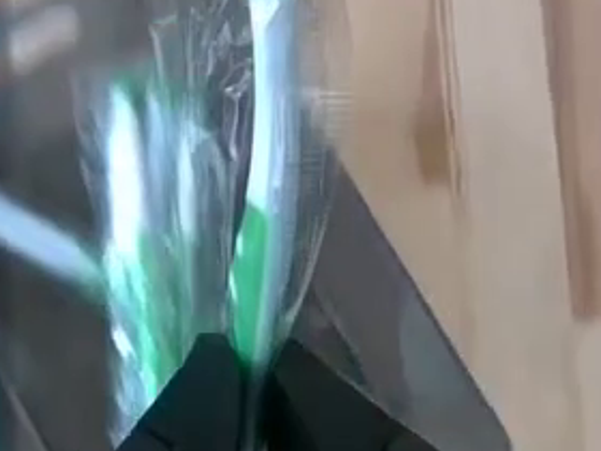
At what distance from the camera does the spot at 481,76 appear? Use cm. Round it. 30 cm
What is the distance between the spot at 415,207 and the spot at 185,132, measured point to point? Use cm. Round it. 10 cm
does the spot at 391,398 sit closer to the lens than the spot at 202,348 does no
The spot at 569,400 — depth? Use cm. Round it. 29 cm
